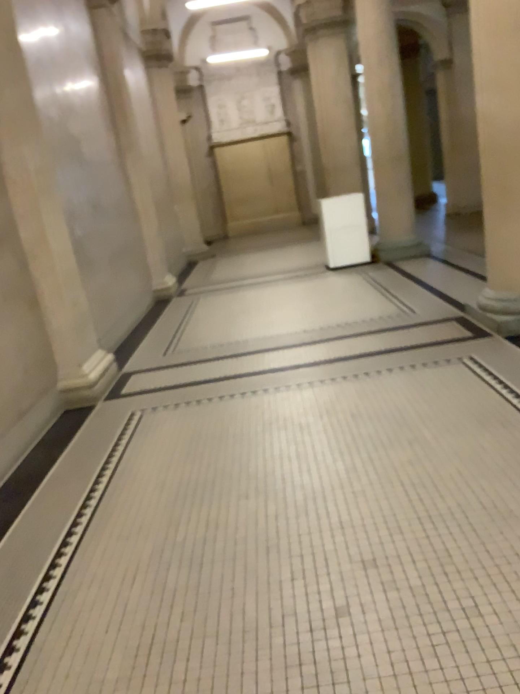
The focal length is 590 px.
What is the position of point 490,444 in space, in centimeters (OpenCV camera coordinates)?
(110, 48, 281)

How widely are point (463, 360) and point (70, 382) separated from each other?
2.88 meters

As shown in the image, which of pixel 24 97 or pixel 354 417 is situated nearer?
pixel 354 417

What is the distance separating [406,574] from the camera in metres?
2.06

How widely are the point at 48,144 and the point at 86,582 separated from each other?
3478 mm

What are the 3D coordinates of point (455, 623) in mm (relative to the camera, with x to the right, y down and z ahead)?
(599, 859, 1810)

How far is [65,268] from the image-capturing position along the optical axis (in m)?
4.47

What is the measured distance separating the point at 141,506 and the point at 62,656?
91 cm

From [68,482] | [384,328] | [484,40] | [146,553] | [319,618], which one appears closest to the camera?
[319,618]

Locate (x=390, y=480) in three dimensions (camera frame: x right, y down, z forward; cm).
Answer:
(59, 61, 267)

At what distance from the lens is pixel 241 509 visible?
265cm

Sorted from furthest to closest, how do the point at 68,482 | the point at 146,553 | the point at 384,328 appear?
the point at 384,328 → the point at 68,482 → the point at 146,553

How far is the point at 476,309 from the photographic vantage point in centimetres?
488

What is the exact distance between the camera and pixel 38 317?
4.23m

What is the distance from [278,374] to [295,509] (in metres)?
1.87

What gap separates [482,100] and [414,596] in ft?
11.8

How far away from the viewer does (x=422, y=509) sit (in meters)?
2.41

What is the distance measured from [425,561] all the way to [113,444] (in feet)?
7.04

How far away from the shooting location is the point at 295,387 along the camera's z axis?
4.06 m

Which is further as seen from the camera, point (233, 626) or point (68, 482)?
point (68, 482)

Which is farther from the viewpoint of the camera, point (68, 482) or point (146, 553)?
point (68, 482)

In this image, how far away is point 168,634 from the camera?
1.98m

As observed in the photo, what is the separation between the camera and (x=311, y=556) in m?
2.25
